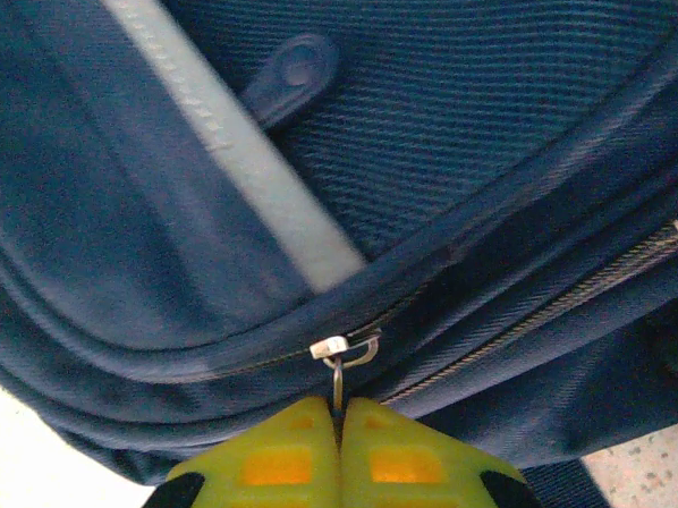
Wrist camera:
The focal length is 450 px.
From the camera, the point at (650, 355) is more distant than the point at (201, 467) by 72 millimetres.
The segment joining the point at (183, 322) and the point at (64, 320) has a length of 30 millimetres.
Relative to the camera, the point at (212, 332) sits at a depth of 85 millimetres.
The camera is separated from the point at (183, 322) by 87 millimetres.
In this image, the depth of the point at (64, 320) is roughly 94 millimetres.
